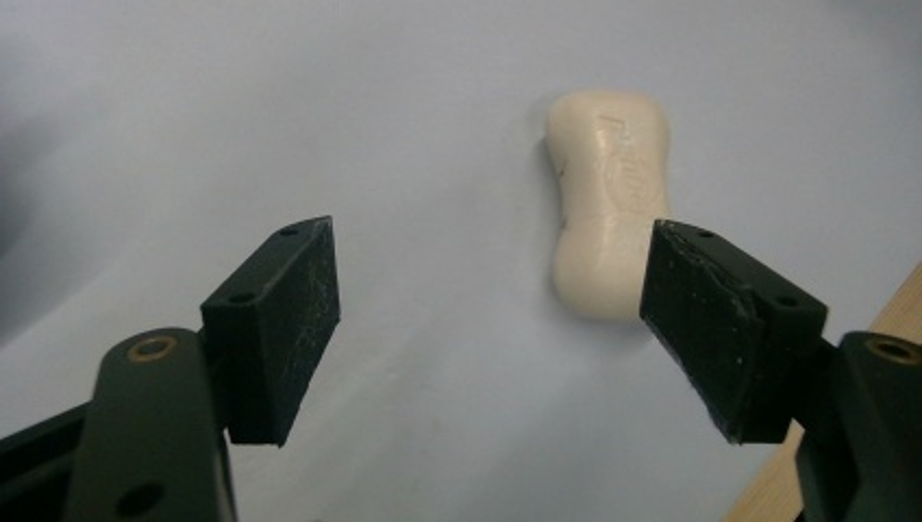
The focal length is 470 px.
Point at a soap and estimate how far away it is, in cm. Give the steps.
Location: (607, 196)
Opposite edges: (607, 90), (607, 318)
Apparent size = 318 - 90 = 228 px
True size ≈ 8.8 cm
Distance from the camera = focal length · true size / apparent size = 470 · 8.8 / 228 = 18.1 cm
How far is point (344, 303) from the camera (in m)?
0.18
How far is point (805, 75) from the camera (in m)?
0.23
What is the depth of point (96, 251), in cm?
17.5
